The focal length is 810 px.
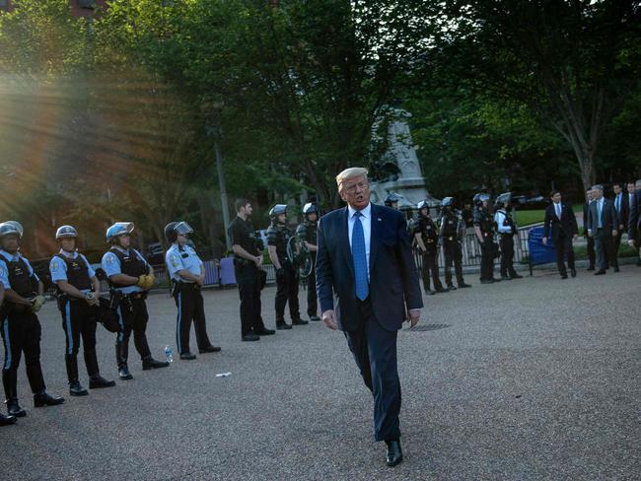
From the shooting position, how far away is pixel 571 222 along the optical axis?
679 inches

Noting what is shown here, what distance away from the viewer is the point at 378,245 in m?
5.36

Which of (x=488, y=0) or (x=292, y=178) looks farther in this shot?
(x=292, y=178)

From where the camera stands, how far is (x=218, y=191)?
1609 inches

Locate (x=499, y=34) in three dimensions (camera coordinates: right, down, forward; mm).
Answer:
(4811, -5553, 21812)

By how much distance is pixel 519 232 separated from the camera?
2211 centimetres

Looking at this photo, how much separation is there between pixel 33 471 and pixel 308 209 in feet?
27.4

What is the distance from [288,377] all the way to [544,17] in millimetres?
15222

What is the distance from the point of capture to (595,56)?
21.5m

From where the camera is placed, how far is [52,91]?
2981 cm

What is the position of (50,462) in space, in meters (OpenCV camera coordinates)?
(-2.02, 1.67, 6.09)

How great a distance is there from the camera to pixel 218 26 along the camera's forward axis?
83.1 ft

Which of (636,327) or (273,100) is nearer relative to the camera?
(636,327)

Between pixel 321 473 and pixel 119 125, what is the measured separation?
26200 millimetres

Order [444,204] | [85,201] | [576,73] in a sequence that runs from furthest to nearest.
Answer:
[85,201] → [576,73] → [444,204]

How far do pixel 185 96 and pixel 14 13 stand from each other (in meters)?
9.88

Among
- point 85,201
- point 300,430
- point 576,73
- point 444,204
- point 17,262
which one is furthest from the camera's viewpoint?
point 85,201

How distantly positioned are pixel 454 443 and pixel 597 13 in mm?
18251

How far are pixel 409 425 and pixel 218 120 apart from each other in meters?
22.9

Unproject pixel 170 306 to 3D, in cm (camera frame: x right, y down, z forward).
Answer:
(-420, 183, 2264)

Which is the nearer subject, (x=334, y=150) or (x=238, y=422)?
(x=238, y=422)

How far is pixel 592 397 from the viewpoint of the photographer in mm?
6133

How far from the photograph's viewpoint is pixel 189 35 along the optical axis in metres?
26.2
